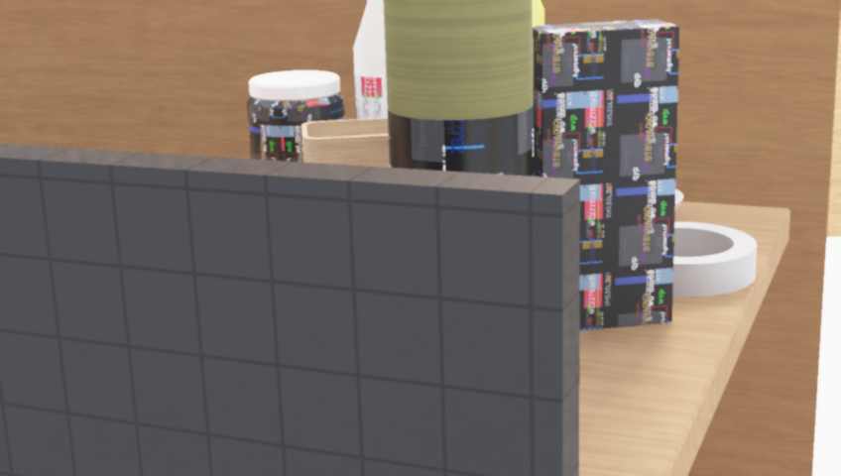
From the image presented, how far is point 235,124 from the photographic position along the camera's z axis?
1628 mm

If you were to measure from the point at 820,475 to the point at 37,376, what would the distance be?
2066 millimetres

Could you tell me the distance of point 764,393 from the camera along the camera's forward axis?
1467 millimetres

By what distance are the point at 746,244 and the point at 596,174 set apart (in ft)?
0.584

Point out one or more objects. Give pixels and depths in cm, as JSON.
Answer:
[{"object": "box", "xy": [614, 157], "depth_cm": 81.3}]

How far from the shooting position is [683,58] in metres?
1.397

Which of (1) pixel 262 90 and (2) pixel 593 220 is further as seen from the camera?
(1) pixel 262 90

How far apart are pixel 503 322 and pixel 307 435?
8.6cm

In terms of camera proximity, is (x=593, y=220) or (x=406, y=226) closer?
(x=406, y=226)

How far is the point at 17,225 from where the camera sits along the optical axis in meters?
0.463

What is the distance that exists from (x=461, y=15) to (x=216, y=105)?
0.953 metres

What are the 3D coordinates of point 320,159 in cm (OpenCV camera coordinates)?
(-7.9, -6.3, 103.1)

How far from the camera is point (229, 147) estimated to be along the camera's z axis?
5.382 ft

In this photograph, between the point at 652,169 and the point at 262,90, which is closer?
the point at 652,169

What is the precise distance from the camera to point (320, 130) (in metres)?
1.094

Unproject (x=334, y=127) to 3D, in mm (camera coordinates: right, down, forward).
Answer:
(-73, -94, 1094)

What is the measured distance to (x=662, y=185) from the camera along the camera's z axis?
0.824m

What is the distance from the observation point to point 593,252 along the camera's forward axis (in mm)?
829
